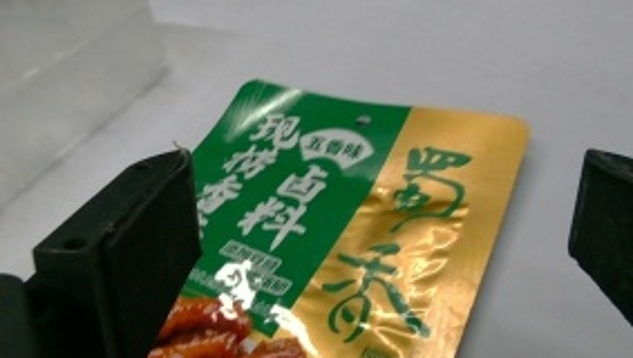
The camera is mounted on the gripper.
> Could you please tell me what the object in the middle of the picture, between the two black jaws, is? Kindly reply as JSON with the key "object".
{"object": "food seasoning packet"}
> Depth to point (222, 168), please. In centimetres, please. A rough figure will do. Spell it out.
Twenty-five centimetres
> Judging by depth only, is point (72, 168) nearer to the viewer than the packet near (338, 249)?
No
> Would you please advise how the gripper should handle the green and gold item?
Please grip it gently across its sides, as its thin, flexible wrapping could crumple or tear if squeezed too hard.
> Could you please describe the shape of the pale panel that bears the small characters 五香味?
It is shaped like an open folding fan.
